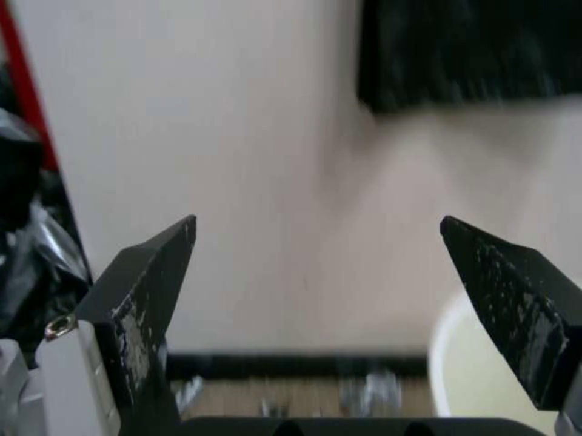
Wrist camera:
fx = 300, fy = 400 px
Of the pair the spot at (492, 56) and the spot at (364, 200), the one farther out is the spot at (364, 200).
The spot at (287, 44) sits 37 centimetres from the camera.
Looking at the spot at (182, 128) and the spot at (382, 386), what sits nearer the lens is the spot at (182, 128).
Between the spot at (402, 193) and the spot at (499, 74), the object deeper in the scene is the spot at (402, 193).
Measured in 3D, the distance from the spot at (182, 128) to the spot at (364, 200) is 27 centimetres.
